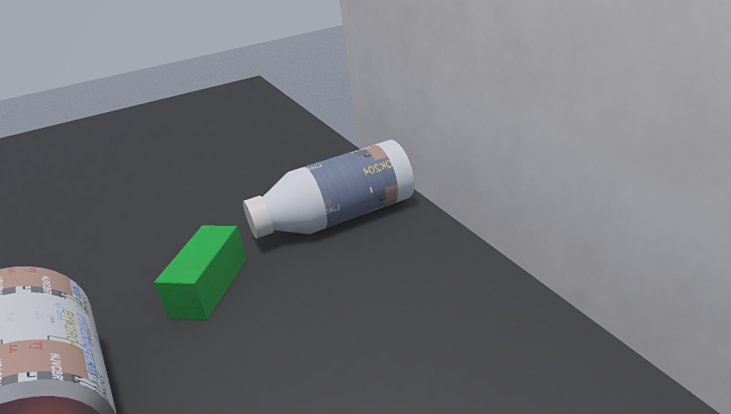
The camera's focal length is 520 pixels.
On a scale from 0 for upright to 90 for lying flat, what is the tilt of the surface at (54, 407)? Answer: Approximately 0°
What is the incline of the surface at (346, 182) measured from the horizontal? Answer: Approximately 54°
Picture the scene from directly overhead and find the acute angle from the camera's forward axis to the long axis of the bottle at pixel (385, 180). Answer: Approximately 67°
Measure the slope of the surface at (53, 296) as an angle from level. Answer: Approximately 45°
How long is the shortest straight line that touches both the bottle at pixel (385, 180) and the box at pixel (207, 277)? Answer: Approximately 12mm
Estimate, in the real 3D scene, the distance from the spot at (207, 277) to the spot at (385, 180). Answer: Approximately 151mm
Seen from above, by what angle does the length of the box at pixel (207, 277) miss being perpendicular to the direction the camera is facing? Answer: Approximately 79°
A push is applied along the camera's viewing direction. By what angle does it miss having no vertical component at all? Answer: Approximately 30°
